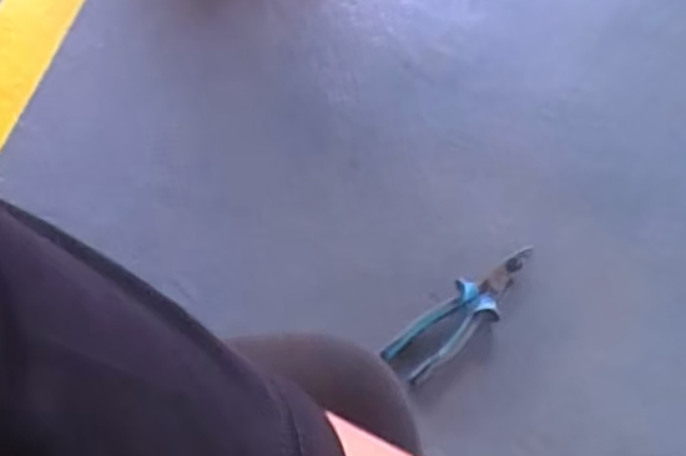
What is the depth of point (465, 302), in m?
0.804
